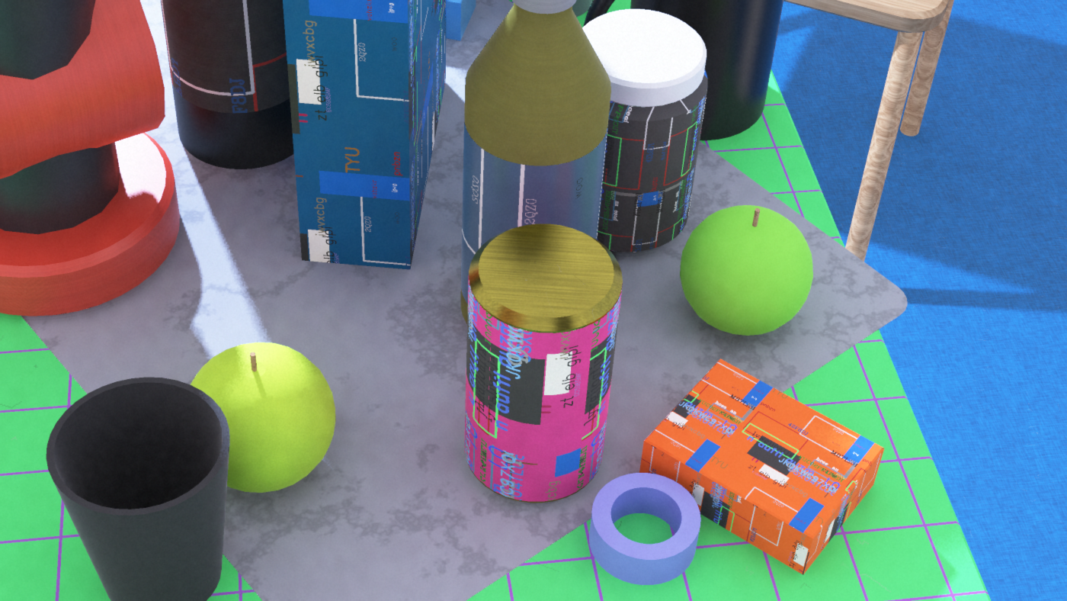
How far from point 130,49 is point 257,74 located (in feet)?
0.373

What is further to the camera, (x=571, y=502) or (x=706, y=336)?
(x=706, y=336)

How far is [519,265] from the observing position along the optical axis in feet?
2.320

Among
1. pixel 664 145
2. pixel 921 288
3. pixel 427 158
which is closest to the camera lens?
pixel 664 145

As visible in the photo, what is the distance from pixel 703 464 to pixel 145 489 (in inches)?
9.86

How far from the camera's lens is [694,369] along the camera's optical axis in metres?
0.836

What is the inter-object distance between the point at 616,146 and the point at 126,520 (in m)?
0.321

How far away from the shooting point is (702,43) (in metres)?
0.839

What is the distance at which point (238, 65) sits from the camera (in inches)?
34.59

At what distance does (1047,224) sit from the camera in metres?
2.333

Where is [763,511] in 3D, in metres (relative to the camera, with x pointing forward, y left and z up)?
(0.739, -0.103, -0.094)

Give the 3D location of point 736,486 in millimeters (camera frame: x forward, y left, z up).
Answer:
(747, -92, -84)

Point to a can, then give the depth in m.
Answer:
(539, 360), 0.698 m

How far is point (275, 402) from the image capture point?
2.390 feet

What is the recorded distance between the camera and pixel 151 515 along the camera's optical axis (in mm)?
649

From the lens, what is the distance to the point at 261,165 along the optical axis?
3.051ft

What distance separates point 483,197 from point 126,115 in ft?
0.588

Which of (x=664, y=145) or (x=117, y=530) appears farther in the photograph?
(x=664, y=145)
